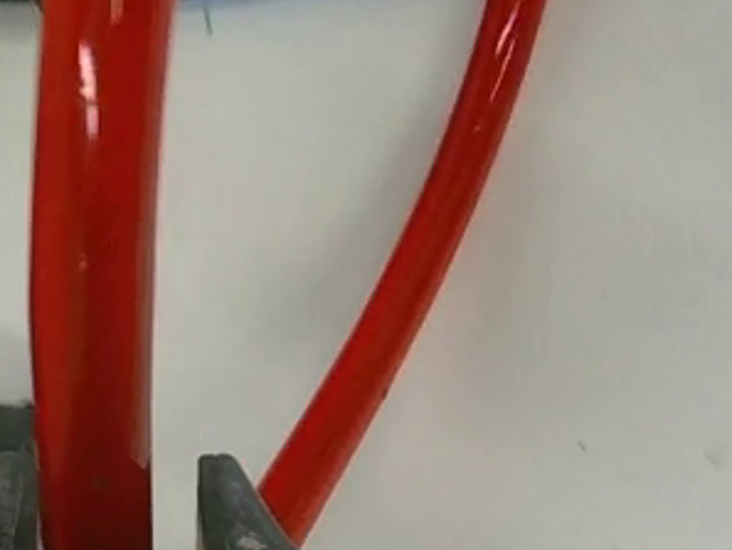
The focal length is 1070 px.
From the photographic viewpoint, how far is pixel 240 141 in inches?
10.73

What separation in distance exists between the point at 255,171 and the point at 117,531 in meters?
0.176

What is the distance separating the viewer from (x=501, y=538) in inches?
9.33

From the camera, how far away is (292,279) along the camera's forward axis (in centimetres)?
26.2

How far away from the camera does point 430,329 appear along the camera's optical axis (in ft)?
0.819

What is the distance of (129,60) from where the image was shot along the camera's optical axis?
95 millimetres

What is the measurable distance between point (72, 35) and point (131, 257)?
2.1 cm

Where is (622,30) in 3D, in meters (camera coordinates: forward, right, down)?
(0.250, 0.053, -0.052)

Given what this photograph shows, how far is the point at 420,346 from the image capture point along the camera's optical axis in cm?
25.0

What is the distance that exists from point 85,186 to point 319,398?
0.150 meters

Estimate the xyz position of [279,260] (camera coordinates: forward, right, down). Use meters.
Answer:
(0.263, -0.022, -0.004)

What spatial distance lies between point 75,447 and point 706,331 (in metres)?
0.165

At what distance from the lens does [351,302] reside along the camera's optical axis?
25.7 centimetres

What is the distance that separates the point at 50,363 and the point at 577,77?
17.7 cm

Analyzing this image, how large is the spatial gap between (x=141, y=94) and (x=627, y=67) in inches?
6.74

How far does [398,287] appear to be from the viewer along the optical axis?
242mm

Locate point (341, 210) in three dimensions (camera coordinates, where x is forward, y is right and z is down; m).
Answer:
(0.261, -0.007, -0.015)

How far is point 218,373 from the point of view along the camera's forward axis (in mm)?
263
